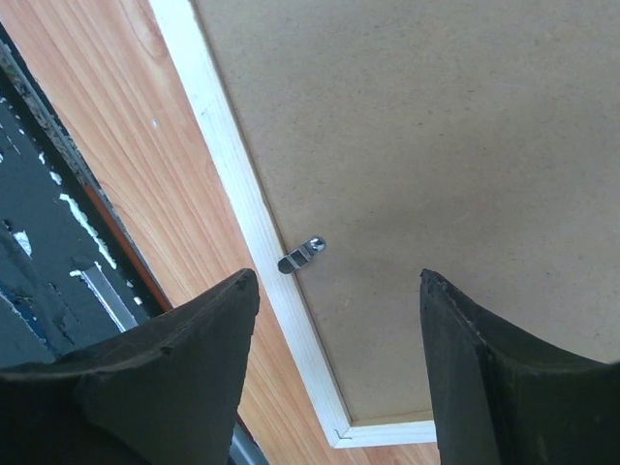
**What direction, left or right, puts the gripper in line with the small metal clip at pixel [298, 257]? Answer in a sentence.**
To grasp the small metal clip at pixel [298, 257], the jaws have to slide left.

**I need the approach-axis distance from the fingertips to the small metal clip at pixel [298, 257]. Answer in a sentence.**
The axial distance from the jaws to the small metal clip at pixel [298, 257] is 1.2 in.

